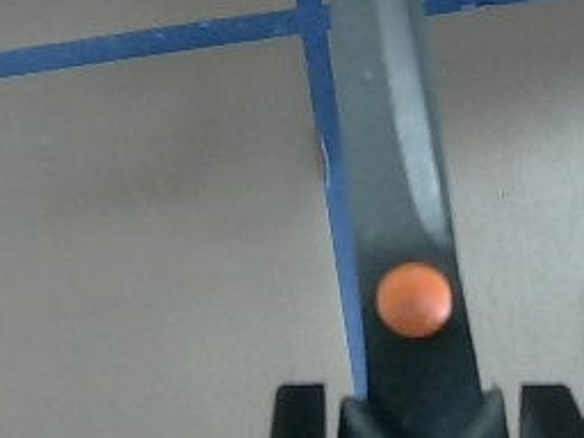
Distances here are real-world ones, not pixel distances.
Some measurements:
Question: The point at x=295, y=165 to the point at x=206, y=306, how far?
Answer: 6.6cm

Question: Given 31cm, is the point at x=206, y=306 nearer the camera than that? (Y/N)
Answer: N

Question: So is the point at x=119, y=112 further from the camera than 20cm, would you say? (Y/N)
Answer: Y

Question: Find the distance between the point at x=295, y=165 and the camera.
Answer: 41.2cm

